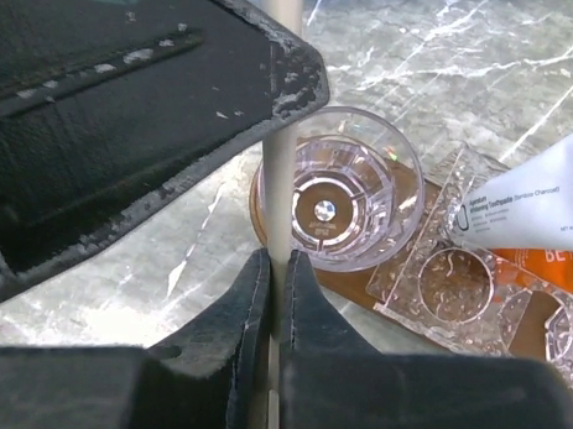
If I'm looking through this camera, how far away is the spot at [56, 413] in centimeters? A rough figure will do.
3 cm
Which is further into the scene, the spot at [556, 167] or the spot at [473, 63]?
the spot at [473, 63]
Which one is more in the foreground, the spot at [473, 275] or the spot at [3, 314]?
the spot at [473, 275]
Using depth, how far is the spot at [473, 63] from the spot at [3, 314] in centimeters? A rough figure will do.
40 cm
